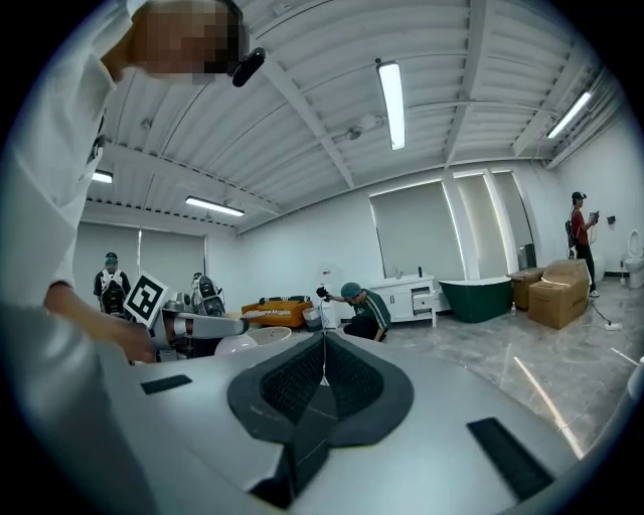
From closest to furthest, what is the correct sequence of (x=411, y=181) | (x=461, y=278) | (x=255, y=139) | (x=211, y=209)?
(x=255, y=139) < (x=461, y=278) < (x=411, y=181) < (x=211, y=209)

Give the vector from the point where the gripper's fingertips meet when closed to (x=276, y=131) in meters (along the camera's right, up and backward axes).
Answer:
(-0.599, 1.669, -1.442)

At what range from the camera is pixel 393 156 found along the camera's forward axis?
7.390 ft

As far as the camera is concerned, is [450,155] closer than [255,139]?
No

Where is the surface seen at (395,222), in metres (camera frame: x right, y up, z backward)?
(1.429, 0.709, -2.811)

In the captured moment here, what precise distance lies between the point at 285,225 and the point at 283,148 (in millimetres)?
2109

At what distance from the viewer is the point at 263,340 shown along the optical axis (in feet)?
5.466

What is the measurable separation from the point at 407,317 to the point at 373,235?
164.3 cm

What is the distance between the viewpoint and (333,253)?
10.746ft

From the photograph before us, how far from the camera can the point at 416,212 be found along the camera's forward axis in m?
2.652

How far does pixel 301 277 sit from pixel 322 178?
2.224 m

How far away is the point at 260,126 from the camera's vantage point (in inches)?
55.84

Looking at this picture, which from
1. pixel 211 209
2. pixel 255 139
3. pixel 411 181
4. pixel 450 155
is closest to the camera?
pixel 255 139

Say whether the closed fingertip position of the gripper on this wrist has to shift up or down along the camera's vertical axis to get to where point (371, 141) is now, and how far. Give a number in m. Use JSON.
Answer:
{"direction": "up", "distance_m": 1.823}

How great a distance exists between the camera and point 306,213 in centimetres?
357.1

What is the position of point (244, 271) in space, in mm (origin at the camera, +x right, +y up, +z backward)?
(-2476, -393, -4375)

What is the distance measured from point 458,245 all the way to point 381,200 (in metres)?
1.759

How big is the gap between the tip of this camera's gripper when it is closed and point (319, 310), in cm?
301.1

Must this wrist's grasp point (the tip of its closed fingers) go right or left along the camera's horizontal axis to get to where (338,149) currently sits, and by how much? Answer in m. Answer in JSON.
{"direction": "right", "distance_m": 0.232}

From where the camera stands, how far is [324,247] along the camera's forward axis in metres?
3.360

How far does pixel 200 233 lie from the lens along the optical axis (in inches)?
137.01

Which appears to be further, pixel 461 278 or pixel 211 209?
pixel 211 209

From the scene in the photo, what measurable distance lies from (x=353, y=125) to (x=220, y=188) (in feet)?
7.743

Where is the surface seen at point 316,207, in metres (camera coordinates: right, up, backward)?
(-0.178, 1.198, -3.472)

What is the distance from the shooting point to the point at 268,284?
3.980 metres

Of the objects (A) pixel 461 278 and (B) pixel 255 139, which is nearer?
(B) pixel 255 139

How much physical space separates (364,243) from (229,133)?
2879 millimetres
